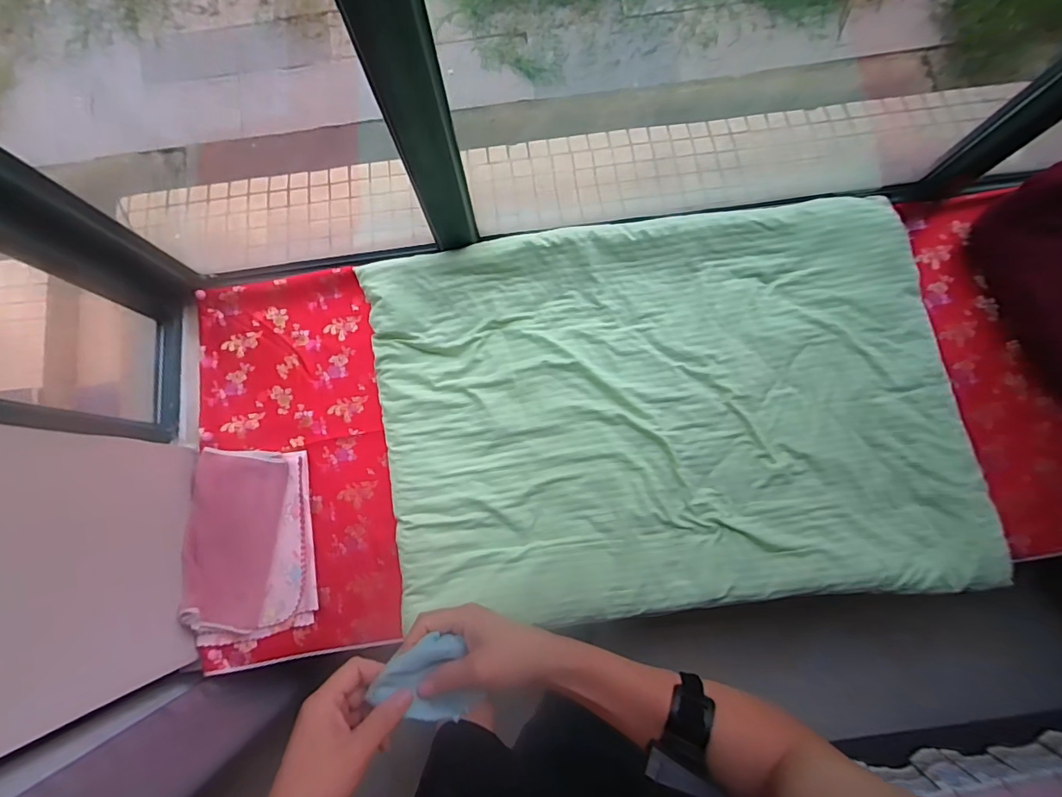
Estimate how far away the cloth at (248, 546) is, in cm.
98.7
